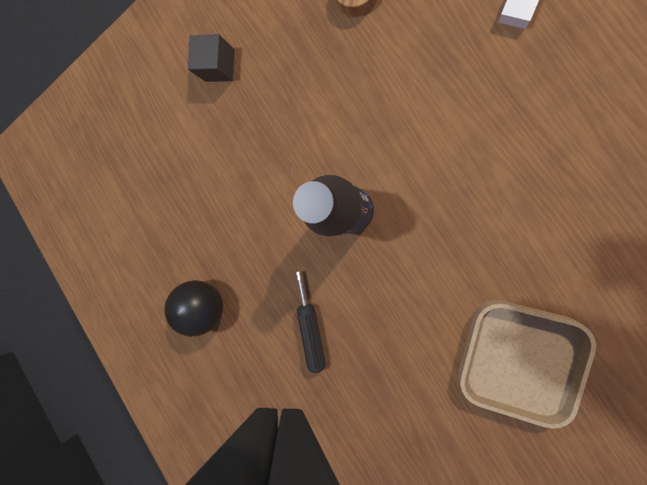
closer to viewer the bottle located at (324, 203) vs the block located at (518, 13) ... The bottle.
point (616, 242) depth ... 36 cm.
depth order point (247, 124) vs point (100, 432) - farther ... Point (100, 432).
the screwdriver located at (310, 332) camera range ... 42 cm.
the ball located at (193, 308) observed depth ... 41 cm.
